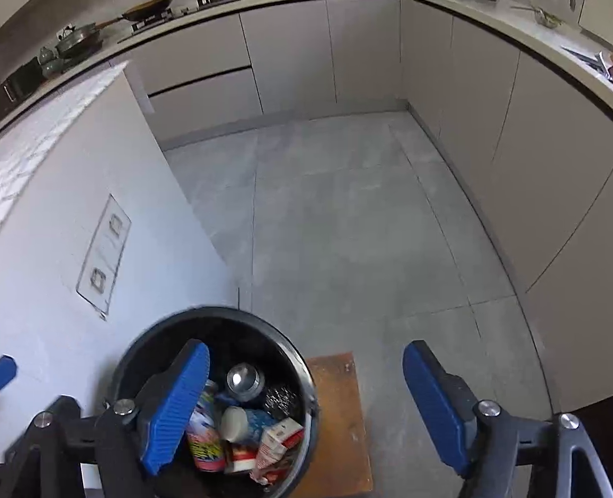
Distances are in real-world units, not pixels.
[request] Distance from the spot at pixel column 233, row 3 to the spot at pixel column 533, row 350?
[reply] 192.9 cm
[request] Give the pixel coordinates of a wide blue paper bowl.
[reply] I'd need a view that shows the wide blue paper bowl, and this one doesn't.
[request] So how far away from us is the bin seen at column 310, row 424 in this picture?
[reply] 23.7 cm
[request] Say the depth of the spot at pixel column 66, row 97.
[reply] 39.8 cm
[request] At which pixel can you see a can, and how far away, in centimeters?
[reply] column 204, row 444, 33.2 cm
